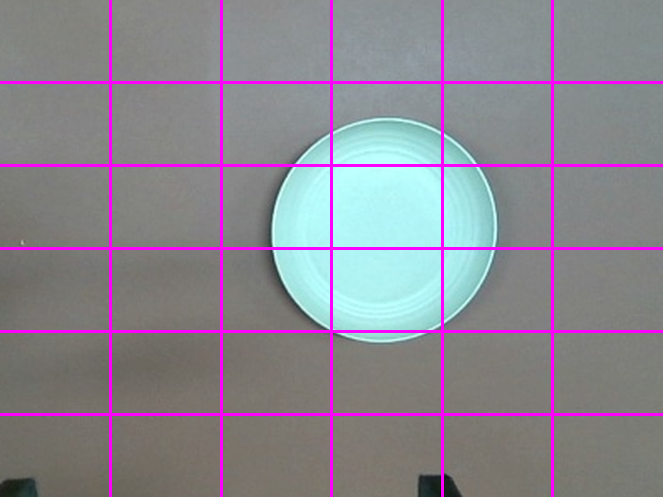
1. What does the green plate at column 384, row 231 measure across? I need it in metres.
0.228 meters.
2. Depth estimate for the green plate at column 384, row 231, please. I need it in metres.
0.663 meters.
